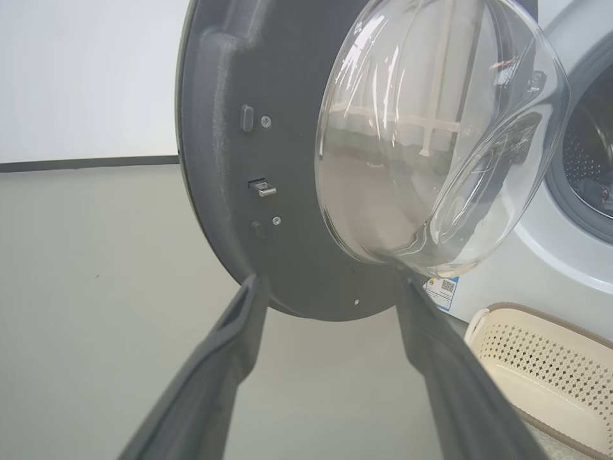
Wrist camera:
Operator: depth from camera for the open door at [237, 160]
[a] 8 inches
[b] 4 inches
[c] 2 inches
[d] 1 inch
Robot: [a]
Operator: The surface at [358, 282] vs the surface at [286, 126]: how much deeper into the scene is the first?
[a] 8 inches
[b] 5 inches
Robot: [b]
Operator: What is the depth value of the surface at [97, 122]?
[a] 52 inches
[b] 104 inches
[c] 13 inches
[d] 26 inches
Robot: [a]
